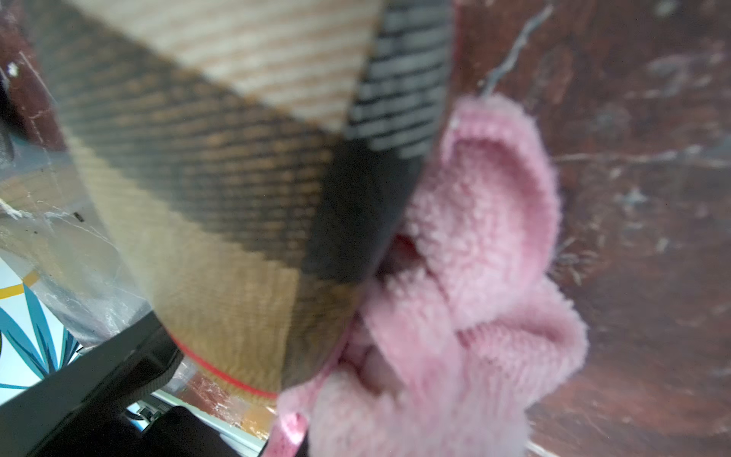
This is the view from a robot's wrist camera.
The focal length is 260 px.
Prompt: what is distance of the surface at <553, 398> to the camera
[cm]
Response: ~8.5 centimetres

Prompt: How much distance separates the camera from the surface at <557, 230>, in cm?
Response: ~6.1 centimetres

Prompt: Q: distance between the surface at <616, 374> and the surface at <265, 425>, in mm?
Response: ~248 millimetres

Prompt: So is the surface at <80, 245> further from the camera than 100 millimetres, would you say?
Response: yes

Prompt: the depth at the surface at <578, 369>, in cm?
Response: ~7.6 centimetres

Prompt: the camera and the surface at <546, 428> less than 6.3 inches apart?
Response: yes

